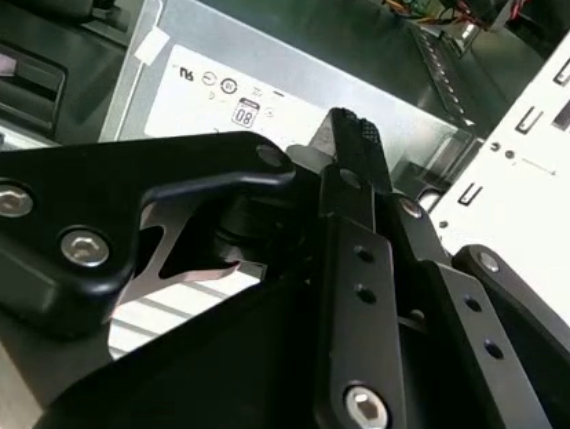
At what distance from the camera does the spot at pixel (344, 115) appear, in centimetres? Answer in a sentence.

The spot at pixel (344, 115) appears at a camera distance of 15.9 cm.

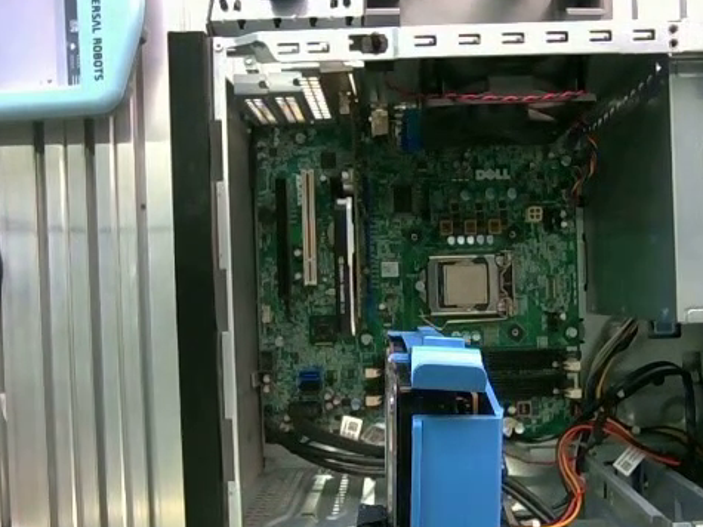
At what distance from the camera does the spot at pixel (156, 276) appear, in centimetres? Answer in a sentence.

The spot at pixel (156, 276) appears at a camera distance of 47.6 cm.

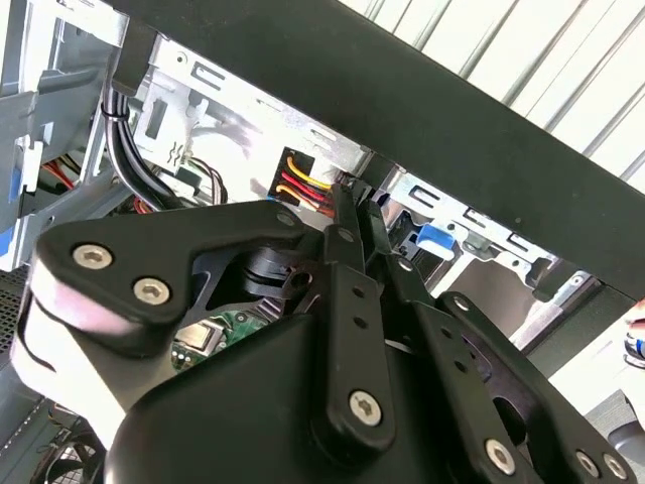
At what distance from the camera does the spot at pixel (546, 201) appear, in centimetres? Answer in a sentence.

The spot at pixel (546, 201) appears at a camera distance of 14.7 cm.

